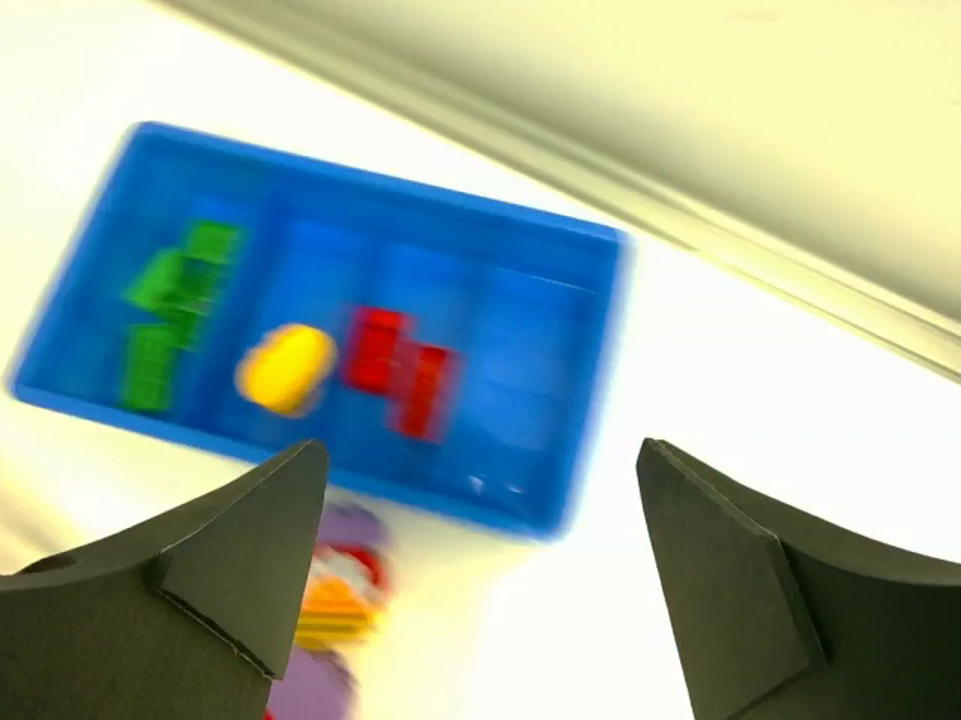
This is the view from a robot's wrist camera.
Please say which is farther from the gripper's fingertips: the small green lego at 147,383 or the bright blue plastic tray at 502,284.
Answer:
The small green lego
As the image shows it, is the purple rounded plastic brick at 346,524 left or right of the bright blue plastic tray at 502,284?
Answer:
Left
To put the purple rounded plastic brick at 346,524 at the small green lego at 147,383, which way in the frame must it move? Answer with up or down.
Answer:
Up
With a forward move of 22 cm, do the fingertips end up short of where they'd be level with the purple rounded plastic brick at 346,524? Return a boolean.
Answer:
False
